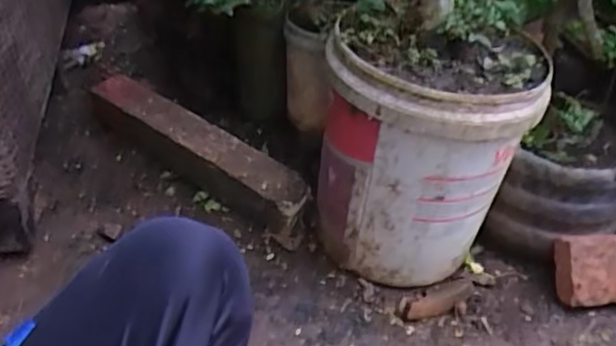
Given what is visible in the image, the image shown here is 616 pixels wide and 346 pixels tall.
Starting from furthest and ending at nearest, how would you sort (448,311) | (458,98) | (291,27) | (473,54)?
(291,27)
(448,311)
(473,54)
(458,98)

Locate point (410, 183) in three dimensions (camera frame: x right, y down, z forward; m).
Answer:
(0.140, 0.014, 0.820)

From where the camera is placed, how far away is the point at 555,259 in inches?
37.65

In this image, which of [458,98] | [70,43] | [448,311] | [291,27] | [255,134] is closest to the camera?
[458,98]

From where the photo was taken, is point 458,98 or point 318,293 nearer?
point 458,98

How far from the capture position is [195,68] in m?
1.274

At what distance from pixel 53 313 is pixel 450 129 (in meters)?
0.516

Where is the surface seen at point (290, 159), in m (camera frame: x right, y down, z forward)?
(-0.034, -0.025, 1.147)

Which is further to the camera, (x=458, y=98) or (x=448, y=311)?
(x=448, y=311)

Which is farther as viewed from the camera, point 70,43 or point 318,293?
point 70,43

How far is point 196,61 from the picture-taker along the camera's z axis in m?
1.264

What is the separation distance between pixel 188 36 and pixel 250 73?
0.167 meters

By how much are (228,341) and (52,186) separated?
801mm

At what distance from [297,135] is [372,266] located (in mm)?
330

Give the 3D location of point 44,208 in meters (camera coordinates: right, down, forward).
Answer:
(-0.463, 0.063, 1.053)

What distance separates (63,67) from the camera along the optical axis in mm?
1370

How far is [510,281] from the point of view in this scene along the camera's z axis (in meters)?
0.989

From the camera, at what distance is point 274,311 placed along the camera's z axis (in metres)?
0.903

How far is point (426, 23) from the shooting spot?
80.4 centimetres

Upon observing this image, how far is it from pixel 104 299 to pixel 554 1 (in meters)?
0.869

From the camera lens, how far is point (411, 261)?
92.6cm

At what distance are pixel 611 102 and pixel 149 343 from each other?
118.8 cm

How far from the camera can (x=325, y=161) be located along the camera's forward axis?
0.927m
